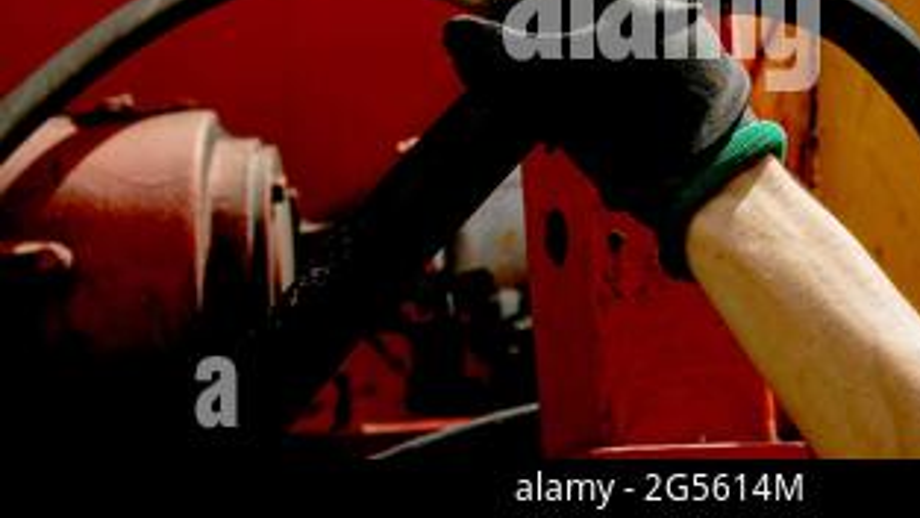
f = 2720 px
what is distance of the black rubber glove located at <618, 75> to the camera From where the picture was taken, the black rubber glove located at <618, 75> is about 1.3 m away.
